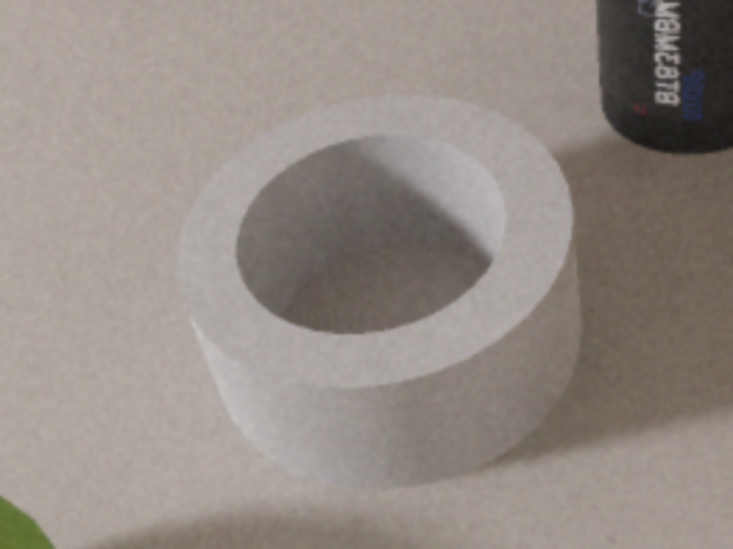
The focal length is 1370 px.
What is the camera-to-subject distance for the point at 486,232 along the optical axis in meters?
0.421

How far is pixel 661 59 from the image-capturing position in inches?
16.84

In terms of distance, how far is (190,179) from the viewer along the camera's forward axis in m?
0.486

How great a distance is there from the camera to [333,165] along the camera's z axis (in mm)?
420

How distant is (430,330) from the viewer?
36.0 cm

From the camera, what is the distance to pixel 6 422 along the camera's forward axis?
1.395 ft

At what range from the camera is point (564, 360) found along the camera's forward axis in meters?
0.392

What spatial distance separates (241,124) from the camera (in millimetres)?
501
